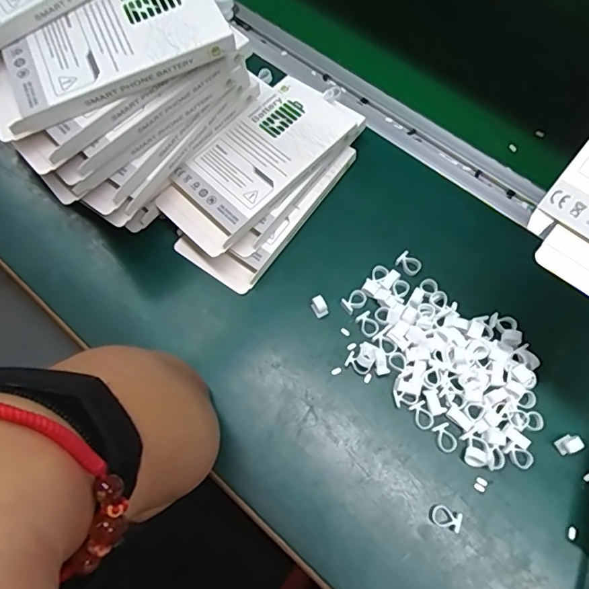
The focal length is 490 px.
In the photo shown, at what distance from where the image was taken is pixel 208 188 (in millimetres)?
366

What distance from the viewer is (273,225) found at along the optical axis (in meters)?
0.375

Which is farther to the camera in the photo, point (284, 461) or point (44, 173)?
point (284, 461)

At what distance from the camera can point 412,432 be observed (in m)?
0.336

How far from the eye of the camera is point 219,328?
37.4cm

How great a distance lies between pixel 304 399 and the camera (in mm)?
349

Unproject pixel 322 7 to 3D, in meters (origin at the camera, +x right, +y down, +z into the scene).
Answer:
(0.038, -0.392, 0.672)

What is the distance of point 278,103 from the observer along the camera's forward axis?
0.392m

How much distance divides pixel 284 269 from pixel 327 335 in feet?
0.208

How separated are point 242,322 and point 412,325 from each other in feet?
0.414

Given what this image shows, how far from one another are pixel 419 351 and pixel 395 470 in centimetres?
8.3

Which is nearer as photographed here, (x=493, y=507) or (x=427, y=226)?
(x=493, y=507)

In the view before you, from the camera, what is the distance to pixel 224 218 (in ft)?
1.168

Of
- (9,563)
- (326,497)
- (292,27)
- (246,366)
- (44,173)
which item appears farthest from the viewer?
(292,27)

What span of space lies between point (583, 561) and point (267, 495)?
0.204 metres

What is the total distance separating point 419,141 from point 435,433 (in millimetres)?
248

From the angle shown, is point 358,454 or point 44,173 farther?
point 358,454

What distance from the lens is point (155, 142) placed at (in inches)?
13.09

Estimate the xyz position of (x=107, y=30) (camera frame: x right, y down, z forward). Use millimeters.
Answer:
(-113, -160, 299)

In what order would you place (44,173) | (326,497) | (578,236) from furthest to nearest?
(326,497)
(44,173)
(578,236)

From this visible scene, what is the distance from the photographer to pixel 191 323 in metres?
0.377

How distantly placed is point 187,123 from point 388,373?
8.84 inches

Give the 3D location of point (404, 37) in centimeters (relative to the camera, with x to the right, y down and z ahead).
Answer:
(17.4, -40.8, 77.9)
